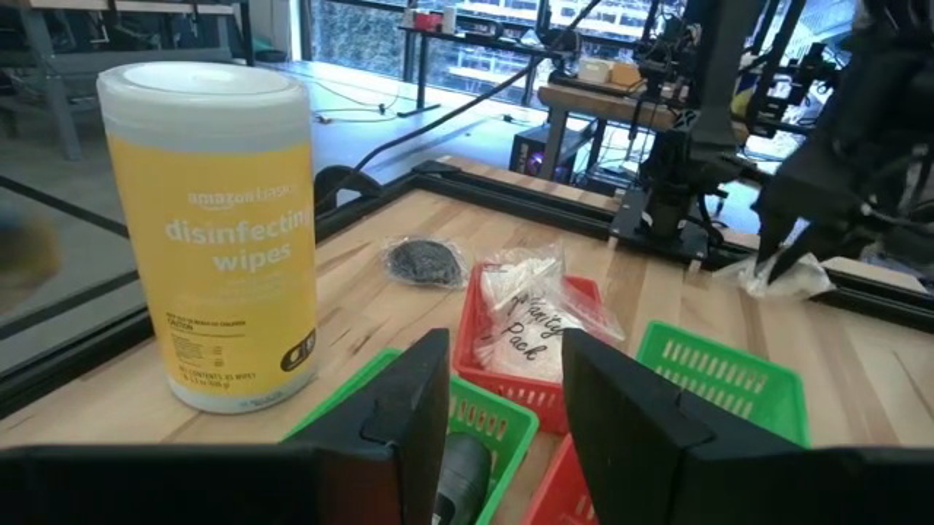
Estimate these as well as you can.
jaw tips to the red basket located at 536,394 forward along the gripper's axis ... 17.9 cm.
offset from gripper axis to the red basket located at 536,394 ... 3.5 cm right / 13.8 cm down.
